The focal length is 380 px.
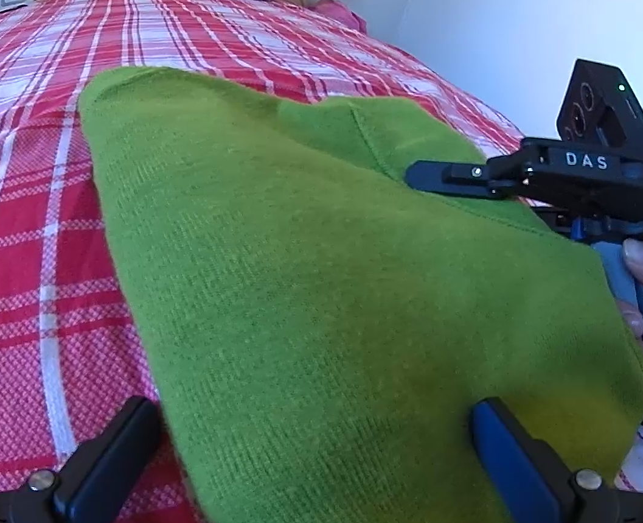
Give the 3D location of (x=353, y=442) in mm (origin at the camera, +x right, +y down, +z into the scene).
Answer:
(8, 43, 80)

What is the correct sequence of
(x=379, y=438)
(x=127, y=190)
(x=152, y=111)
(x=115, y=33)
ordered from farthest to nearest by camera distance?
(x=115, y=33) > (x=152, y=111) > (x=127, y=190) > (x=379, y=438)

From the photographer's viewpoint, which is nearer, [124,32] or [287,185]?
[287,185]

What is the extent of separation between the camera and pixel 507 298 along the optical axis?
13.2 cm

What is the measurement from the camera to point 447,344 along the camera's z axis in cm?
11.2

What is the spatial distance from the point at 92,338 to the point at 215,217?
61 millimetres

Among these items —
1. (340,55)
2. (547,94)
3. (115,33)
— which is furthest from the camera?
(547,94)

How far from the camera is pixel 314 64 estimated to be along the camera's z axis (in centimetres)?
41.6

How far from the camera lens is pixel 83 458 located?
0.217 ft

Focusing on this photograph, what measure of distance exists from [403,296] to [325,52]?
509 millimetres

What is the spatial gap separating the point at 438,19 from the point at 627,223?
1.869 meters

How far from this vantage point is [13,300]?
0.346ft

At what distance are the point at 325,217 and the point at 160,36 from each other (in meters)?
0.448

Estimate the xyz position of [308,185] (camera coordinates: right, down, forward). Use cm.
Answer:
(-0.5, -2.8, 13.4)

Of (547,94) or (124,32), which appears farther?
(547,94)

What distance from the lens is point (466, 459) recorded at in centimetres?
9.2

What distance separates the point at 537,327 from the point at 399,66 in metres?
0.580

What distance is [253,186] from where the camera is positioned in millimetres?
121

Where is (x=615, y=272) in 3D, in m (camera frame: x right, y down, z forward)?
(0.157, 0.002, 0.153)

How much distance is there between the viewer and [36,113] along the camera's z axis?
19.5 centimetres

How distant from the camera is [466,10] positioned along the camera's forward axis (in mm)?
1360

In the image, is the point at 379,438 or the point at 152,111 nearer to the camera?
the point at 379,438

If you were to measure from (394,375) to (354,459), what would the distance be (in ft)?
0.087
